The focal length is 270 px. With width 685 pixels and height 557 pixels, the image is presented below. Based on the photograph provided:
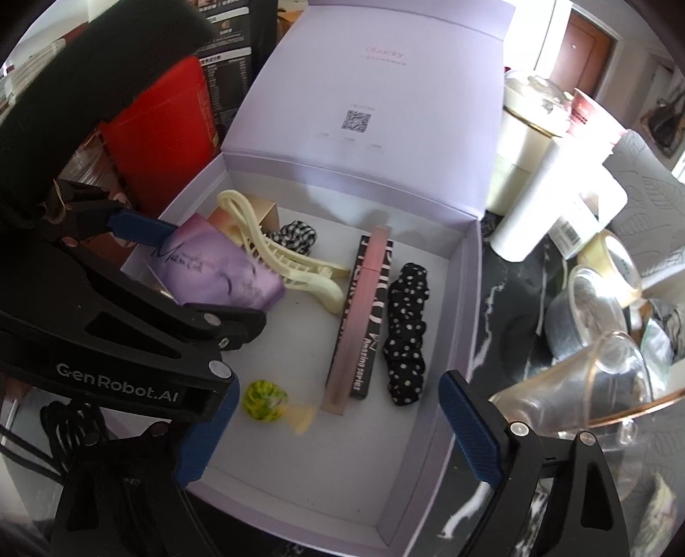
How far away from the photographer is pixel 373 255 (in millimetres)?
183

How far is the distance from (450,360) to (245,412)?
133 millimetres

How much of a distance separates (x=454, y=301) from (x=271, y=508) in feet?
0.580

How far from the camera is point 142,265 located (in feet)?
0.514

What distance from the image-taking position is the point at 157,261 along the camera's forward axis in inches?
5.65

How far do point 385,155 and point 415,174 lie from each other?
2.6cm

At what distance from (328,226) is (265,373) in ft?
0.436

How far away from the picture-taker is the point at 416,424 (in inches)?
5.90

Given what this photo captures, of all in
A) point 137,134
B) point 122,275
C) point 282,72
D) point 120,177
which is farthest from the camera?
point 282,72

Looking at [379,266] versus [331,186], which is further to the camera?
[331,186]

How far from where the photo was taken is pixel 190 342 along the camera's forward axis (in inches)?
2.97

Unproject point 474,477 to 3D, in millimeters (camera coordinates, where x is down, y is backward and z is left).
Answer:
(138, -136, -94)

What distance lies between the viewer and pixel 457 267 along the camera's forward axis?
7.73 inches

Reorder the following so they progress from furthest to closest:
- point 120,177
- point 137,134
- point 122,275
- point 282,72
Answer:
point 282,72 > point 120,177 > point 137,134 > point 122,275

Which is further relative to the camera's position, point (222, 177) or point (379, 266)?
point (222, 177)

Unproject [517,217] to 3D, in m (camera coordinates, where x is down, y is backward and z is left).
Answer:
(-0.058, -0.205, -0.158)

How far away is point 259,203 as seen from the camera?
194 mm

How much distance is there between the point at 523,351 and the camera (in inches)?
7.43

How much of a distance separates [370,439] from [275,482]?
0.068 m

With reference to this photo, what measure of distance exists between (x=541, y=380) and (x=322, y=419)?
0.134m

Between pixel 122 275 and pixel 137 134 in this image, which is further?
pixel 137 134

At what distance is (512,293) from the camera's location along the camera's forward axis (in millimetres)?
218

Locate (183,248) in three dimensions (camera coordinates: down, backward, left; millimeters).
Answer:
(-20, -148, 98)
